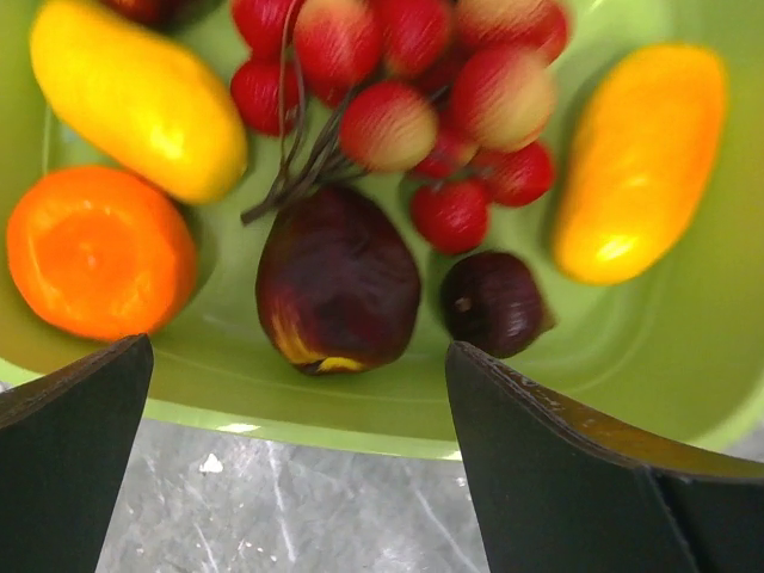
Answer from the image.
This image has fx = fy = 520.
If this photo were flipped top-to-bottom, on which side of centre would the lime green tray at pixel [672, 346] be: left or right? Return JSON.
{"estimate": "right"}

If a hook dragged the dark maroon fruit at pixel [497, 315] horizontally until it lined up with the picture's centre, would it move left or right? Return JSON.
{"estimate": "left"}

